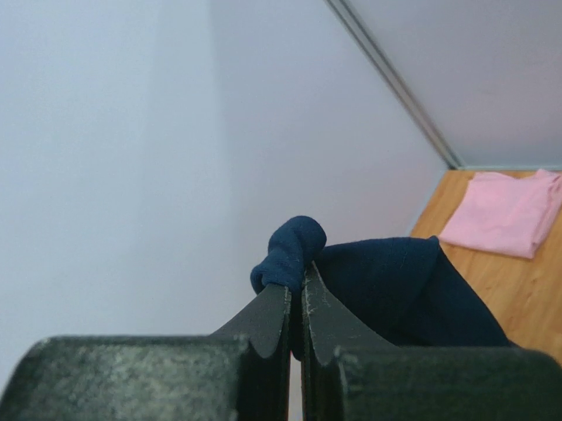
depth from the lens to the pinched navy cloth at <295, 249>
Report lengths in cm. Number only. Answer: 12.9
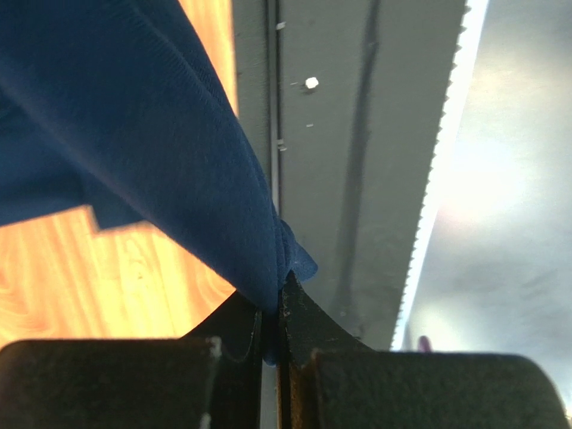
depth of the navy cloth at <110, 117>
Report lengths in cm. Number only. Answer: 10.8
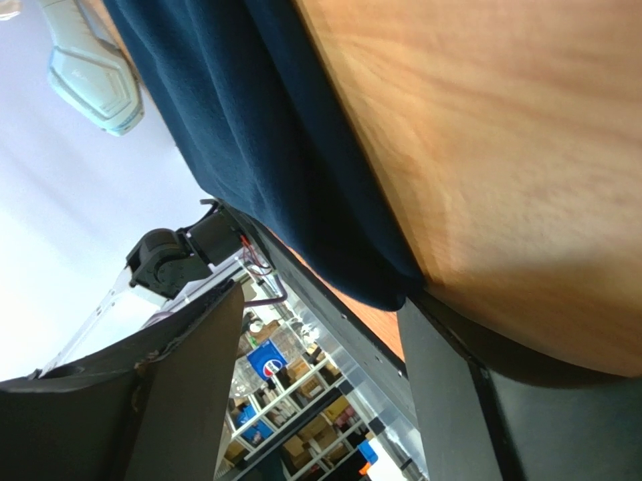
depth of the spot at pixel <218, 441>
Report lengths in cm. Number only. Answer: 11.8
